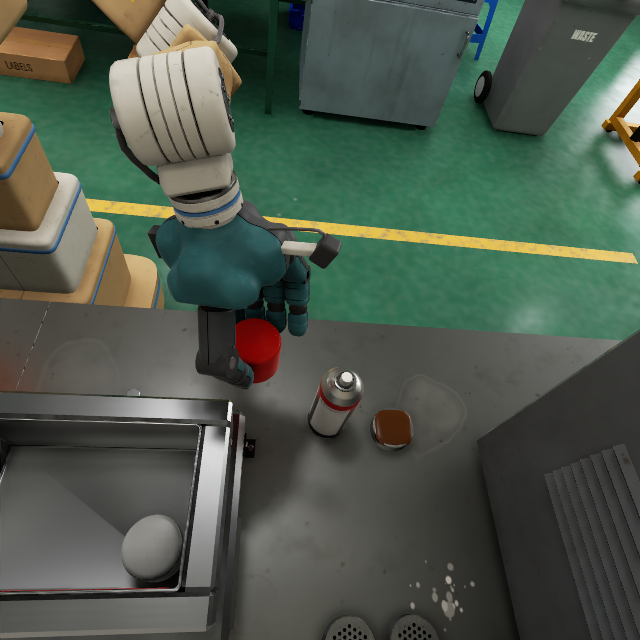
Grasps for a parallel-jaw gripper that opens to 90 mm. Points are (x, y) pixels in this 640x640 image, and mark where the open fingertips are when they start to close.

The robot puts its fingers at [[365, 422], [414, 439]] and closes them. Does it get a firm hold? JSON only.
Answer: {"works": true}

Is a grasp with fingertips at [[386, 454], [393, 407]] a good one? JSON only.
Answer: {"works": true}

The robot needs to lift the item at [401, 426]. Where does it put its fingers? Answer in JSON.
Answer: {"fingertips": [[371, 412], [410, 449]]}

